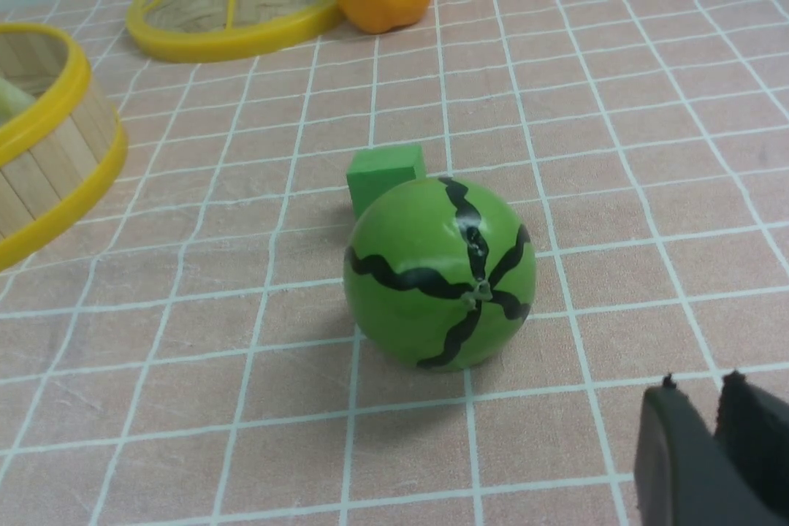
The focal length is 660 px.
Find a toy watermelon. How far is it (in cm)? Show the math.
Location: (439, 274)
Endpoints: (344, 273), (535, 273)
Size in pixels = 535 - 344 = 191 px
True size ≈ 7.3 cm
Depth = focal length × true size / size in pixels = 660 × 7.3 / 191 = 25.2 cm
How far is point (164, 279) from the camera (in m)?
0.356
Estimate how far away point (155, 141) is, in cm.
46.3
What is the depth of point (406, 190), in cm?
25.1
